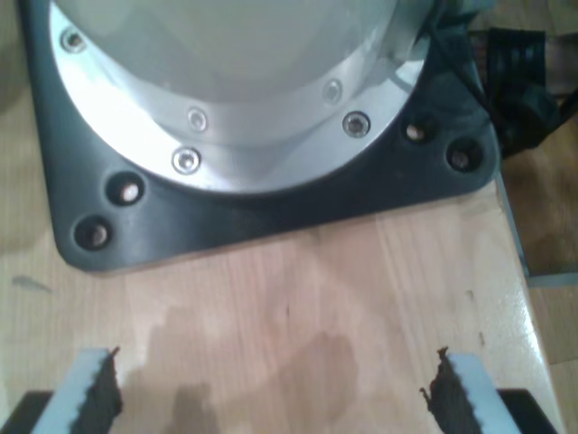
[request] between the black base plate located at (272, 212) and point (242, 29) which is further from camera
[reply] Looks like the black base plate located at (272, 212).
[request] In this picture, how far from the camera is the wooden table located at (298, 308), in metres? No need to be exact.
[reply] Somewhere near 0.18 metres.
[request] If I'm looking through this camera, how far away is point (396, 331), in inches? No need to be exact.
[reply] 7 inches from the camera.
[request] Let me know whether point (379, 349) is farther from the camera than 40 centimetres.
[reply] no
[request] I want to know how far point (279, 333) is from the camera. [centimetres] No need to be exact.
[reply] About 18 centimetres.
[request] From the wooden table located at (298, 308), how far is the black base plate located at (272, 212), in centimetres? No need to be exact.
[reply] The distance is about 3 centimetres.
